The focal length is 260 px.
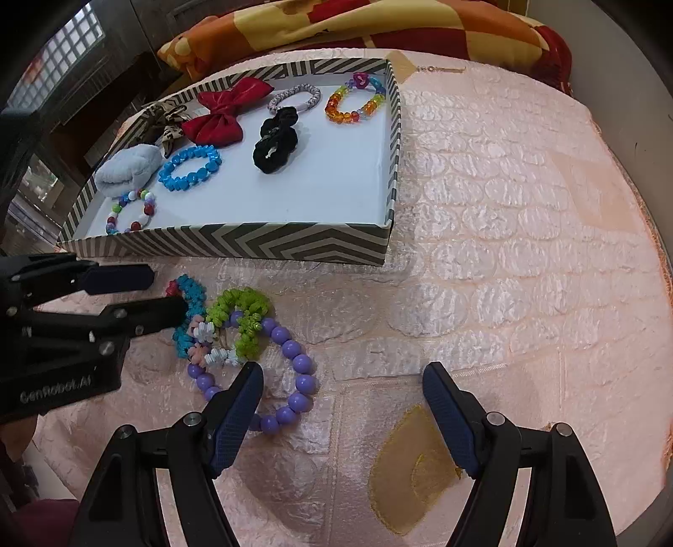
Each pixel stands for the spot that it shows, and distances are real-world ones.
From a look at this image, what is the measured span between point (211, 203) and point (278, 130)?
0.071 metres

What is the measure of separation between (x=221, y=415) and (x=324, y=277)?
85mm

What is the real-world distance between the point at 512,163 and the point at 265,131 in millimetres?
205

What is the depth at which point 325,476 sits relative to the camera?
0.102 meters

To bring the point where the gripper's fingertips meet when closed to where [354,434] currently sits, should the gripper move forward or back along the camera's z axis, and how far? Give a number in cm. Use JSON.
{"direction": "back", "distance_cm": 2.1}

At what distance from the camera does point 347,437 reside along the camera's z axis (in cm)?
10.8

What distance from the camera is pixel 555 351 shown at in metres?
0.109

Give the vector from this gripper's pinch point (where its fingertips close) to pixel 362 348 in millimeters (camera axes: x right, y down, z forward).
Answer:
(10, -13, -8)

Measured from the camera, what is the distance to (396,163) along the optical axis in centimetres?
11.0

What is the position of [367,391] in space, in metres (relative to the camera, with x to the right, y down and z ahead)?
(0.013, 0.043, 0.115)

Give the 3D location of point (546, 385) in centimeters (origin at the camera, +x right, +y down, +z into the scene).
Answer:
(11.5, 4.8, 10.3)

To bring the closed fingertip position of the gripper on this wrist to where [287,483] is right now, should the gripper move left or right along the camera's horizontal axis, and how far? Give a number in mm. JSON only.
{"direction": "left", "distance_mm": 26}

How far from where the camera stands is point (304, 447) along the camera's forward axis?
107 millimetres

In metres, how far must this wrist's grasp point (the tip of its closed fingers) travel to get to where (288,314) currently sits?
0.039

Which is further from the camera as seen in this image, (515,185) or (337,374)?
(515,185)

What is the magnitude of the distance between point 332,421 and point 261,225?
9.3 cm

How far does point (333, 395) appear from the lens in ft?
0.378

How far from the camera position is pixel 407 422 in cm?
10.8

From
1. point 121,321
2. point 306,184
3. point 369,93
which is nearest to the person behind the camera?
point 121,321

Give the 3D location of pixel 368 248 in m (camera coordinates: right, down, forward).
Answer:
(0.013, -0.022, 0.115)

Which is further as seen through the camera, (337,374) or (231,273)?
(231,273)

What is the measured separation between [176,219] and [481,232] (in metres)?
0.212

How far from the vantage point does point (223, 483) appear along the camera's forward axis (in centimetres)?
10.1

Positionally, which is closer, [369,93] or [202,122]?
[202,122]

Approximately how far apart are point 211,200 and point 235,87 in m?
0.156

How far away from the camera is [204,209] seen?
0.527 ft

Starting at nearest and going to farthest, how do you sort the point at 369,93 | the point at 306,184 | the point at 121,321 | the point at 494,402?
the point at 121,321 → the point at 494,402 → the point at 306,184 → the point at 369,93
